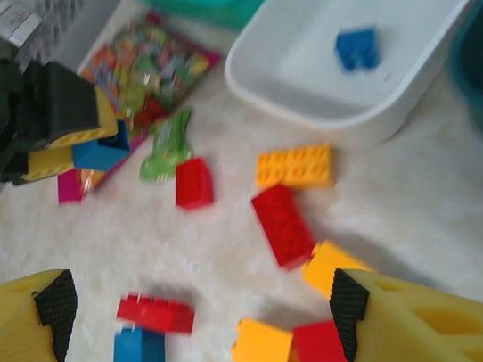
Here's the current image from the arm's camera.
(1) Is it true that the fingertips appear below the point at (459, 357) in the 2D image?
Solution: No.
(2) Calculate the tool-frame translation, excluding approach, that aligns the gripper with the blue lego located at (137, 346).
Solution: The in-plane displacement from the gripper axis to the blue lego located at (137, 346) amounts to 5.4 cm left and 19.7 cm down.
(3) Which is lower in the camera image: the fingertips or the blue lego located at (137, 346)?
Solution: In the camera image, the blue lego located at (137, 346) appears lower than the fingertips.
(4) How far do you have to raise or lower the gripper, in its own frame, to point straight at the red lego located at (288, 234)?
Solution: For the arm to point straight at the red lego located at (288, 234), its up/down shift in the gripper's own frame is 10.1 cm down.
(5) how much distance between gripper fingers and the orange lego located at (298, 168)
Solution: The fingertips are 21.5 cm from the orange lego located at (298, 168).
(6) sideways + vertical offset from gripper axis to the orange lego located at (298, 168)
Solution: In gripper coordinates, pointing the fingers straight at the orange lego located at (298, 168) calls for a shift of 8.0 cm right and 6.5 cm down.
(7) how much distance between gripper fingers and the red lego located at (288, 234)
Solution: The fingertips are 19.1 cm from the red lego located at (288, 234).
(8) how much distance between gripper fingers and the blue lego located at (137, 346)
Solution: The fingertips are 23.8 cm from the blue lego located at (137, 346).
